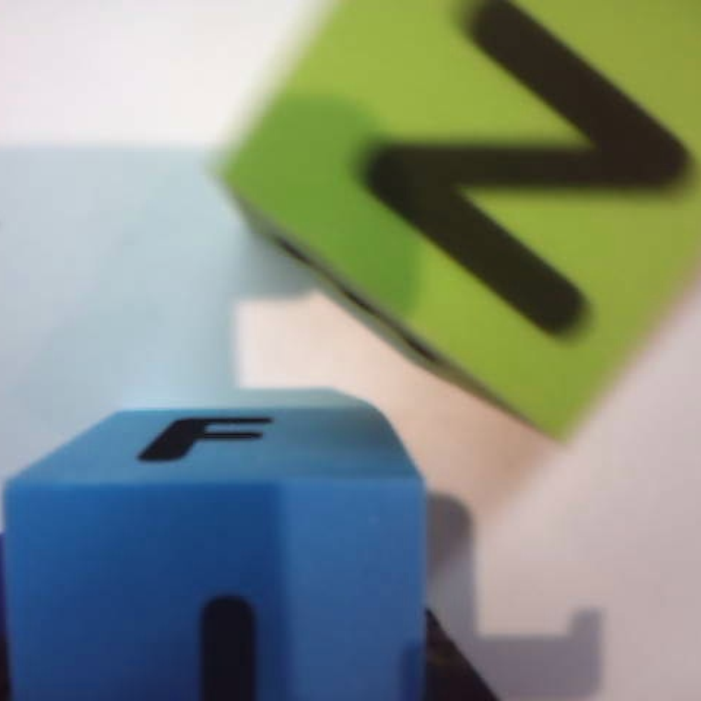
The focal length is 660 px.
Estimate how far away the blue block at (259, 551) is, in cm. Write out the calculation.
Real size: about 4.5 cm
Edges: (5, 551), (422, 551)
Size in pixels = 422 - 5 = 417 px
Distance = focal length * real size / size in pixels = 660 * 4.5 / 417 = 7.1 cm
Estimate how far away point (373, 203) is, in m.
0.074
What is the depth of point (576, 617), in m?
0.133
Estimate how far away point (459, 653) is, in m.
0.083
